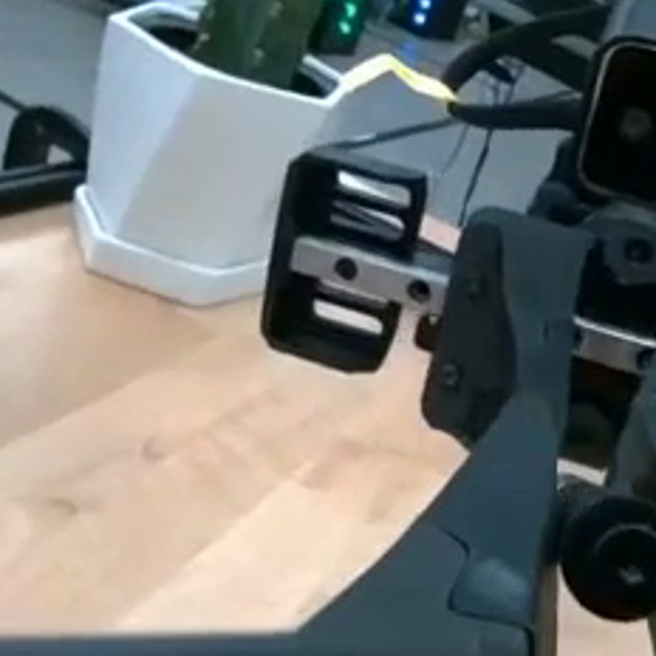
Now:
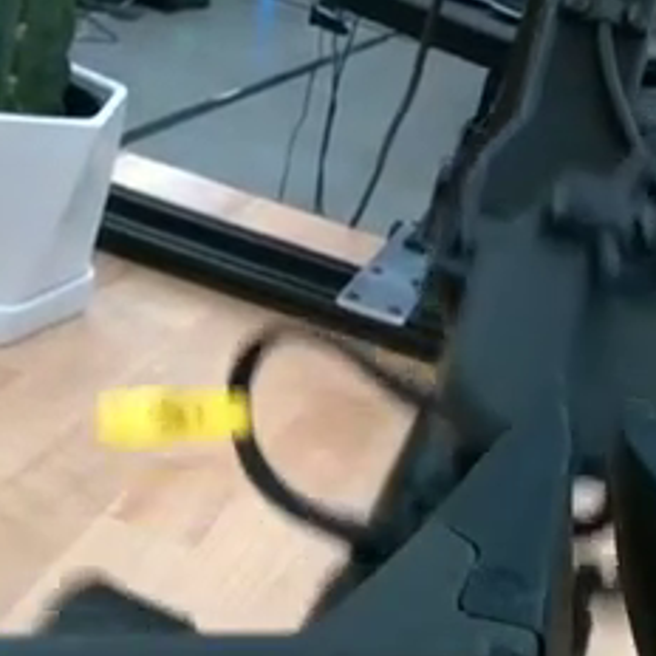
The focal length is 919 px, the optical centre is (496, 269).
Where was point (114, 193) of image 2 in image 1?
hidden
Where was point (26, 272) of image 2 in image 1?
[234, 240]
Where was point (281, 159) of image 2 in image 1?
hidden
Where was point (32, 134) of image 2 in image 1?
[272, 104]
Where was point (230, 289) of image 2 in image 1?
hidden
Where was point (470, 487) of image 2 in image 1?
on the gripper
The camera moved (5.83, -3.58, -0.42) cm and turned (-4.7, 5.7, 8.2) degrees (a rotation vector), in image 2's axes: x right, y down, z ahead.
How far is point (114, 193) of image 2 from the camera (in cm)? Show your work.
Same point in image 1: hidden, so can't triangulate
Estimated depth ≈ 69.1 cm
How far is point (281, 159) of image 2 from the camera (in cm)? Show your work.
Same point in image 1: hidden, so can't triangulate
Estimated depth ≈ 333.3 cm
